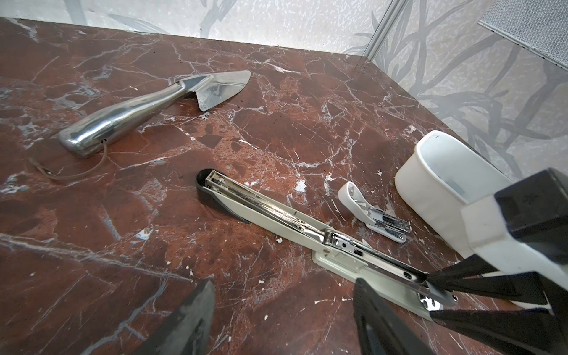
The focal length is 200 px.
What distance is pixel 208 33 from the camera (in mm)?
444

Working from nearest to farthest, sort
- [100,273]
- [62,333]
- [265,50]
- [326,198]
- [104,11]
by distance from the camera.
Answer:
[62,333] → [100,273] → [326,198] → [104,11] → [265,50]

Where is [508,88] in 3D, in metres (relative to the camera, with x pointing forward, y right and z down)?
(0.513, 0.583, -0.212)

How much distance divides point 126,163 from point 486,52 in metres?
0.831

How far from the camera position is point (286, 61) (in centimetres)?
47.2

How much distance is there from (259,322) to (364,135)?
34.5 cm

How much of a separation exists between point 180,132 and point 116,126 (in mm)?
63

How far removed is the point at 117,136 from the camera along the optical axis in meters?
0.206

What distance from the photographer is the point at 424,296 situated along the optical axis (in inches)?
7.68

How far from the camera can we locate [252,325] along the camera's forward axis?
0.525 feet

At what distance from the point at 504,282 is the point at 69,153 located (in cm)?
41.7

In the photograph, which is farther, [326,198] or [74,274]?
[326,198]

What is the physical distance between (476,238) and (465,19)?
732mm

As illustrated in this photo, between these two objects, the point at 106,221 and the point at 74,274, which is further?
the point at 106,221

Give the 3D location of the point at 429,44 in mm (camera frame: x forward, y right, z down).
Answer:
(621, 456, -385)

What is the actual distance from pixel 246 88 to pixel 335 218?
258 millimetres

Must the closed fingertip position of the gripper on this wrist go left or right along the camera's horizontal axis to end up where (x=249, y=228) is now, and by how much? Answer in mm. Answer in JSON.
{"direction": "left", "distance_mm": 34}

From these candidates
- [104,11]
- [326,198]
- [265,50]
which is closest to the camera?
[326,198]

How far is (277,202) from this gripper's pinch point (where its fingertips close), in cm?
11.3

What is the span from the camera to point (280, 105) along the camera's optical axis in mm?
357

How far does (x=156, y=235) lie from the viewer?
0.176 m

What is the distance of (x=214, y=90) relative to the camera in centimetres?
29.5

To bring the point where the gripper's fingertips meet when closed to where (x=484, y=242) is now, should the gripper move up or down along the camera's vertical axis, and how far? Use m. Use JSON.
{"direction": "up", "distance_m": 0.018}

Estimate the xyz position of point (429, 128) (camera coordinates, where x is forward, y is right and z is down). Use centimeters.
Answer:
(51.8, 38.0, -11.7)

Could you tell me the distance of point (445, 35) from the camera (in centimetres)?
58.5

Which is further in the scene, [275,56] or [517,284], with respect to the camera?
[275,56]

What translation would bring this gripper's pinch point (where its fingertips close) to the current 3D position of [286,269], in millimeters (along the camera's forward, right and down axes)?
(100, 4, 34)
